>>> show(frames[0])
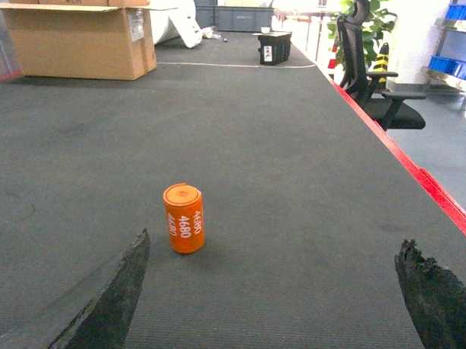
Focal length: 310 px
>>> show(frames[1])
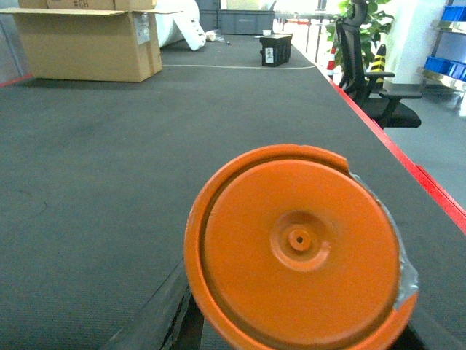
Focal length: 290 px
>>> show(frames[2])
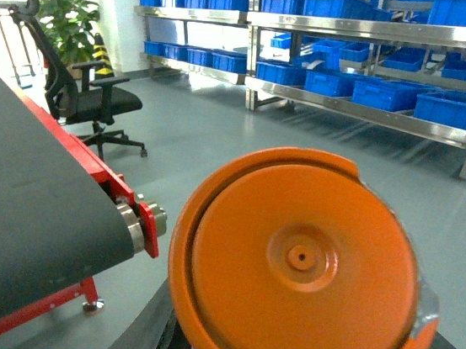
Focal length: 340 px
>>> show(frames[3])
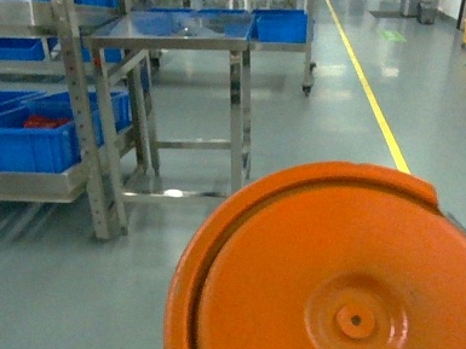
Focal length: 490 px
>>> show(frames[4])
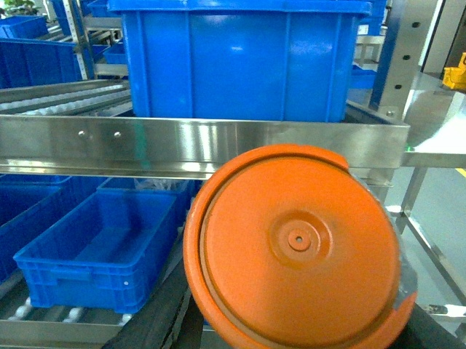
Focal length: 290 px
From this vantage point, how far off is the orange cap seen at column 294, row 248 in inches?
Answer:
2.6 inches.
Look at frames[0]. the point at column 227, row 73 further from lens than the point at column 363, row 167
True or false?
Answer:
True.
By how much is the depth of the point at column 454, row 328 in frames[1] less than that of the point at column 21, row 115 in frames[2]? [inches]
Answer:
22.8 inches.
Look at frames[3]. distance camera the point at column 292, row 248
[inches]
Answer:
2.6 inches.
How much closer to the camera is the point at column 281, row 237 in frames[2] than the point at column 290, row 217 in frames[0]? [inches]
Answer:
15.8 inches.
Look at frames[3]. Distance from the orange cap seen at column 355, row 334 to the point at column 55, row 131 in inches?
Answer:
67.9 inches.
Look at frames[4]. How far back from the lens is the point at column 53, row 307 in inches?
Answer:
31.3 inches.
